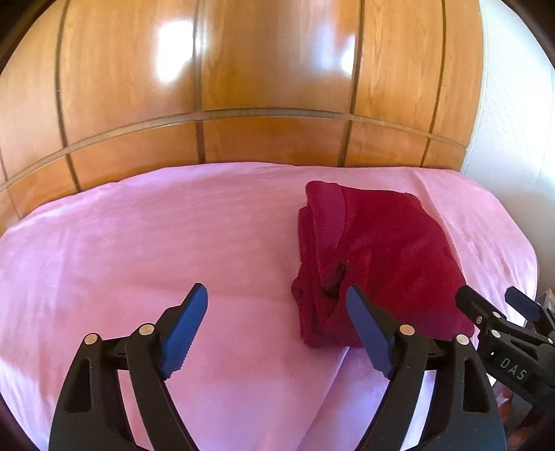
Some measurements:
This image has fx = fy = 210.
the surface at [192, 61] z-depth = 32.1 cm
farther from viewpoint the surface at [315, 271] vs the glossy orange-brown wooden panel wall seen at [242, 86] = the glossy orange-brown wooden panel wall seen at [242, 86]
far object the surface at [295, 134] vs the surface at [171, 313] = the surface at [295, 134]
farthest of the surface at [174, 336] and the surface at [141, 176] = the surface at [141, 176]
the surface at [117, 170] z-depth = 42.1 cm
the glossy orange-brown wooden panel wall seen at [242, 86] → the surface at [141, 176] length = 31.4 cm
